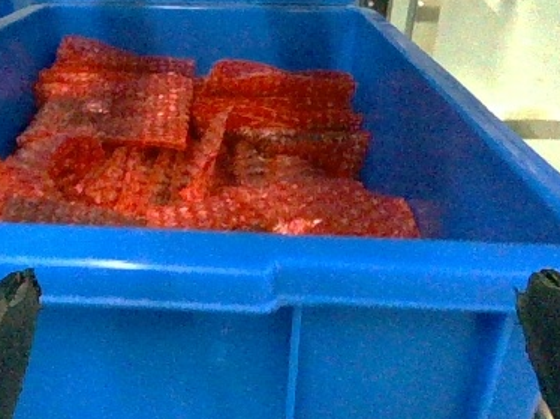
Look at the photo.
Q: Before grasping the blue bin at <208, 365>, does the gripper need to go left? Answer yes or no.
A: Yes.
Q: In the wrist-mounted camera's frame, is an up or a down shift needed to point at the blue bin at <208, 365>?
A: Down.
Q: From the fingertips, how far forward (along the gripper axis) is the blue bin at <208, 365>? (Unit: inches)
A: 2.4 inches.
